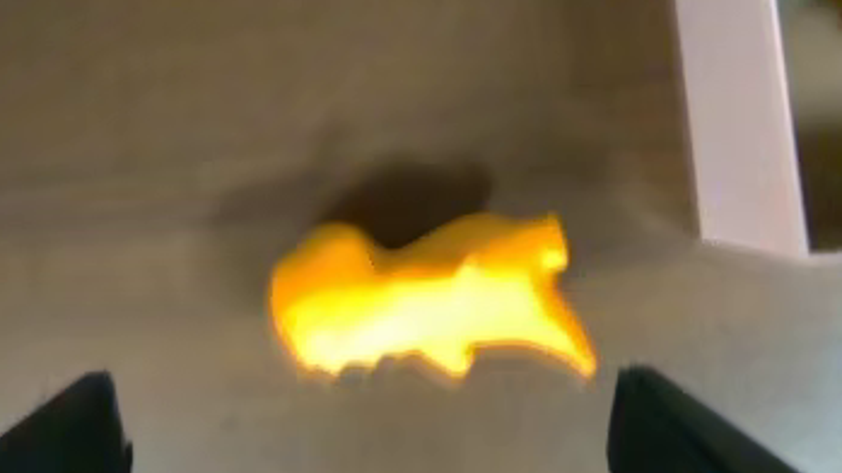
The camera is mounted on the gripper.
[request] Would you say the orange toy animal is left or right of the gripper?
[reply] right
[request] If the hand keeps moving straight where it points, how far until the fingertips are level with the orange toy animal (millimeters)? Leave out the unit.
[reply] 206
